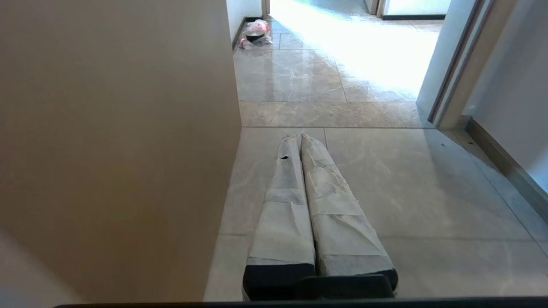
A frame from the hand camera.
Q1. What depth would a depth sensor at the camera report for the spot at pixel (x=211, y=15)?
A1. 0.844 m

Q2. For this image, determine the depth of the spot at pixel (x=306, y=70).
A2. 1.866 m

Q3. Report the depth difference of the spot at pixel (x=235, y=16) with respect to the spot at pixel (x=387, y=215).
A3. 1.357 m

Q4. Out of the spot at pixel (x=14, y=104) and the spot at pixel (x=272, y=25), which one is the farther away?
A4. the spot at pixel (x=272, y=25)

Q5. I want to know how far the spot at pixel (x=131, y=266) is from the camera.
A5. 0.406 m

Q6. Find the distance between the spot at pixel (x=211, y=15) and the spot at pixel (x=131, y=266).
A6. 0.736 m

